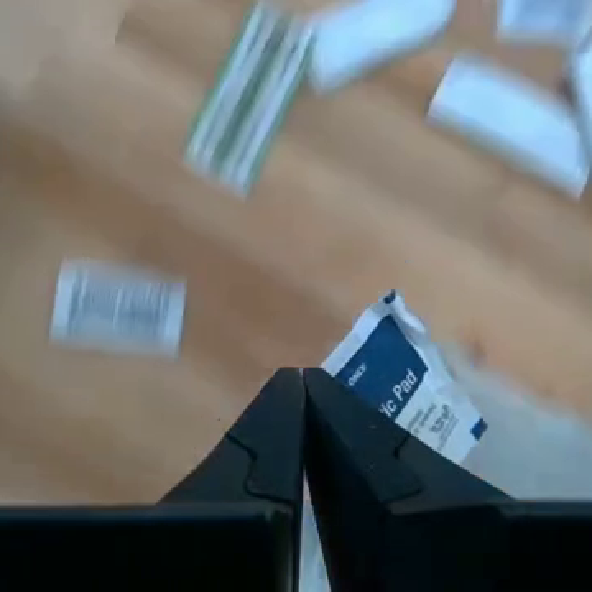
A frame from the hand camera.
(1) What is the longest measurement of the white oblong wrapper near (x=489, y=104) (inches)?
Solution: 3.4
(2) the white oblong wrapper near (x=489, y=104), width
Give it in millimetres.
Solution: 41
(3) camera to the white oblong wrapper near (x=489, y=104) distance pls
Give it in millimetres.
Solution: 271
